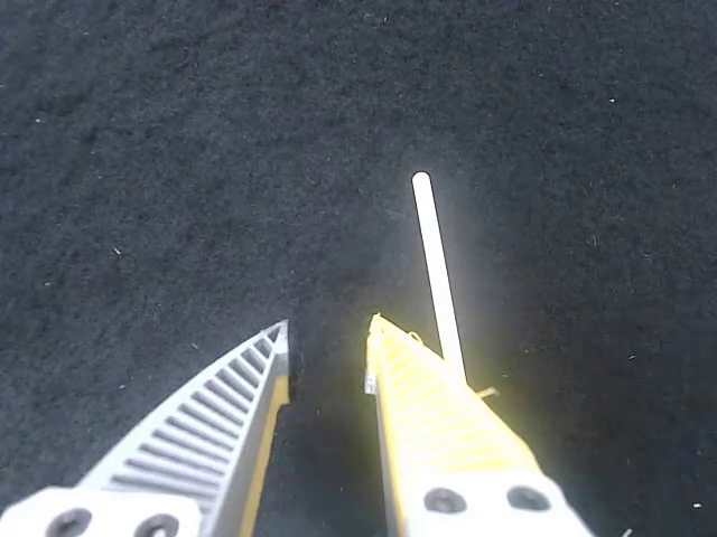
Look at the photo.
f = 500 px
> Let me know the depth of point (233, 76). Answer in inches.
7.6 in
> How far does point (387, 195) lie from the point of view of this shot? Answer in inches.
7.4 in
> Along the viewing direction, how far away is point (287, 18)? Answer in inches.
8.1 in
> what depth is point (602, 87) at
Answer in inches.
8.5 in
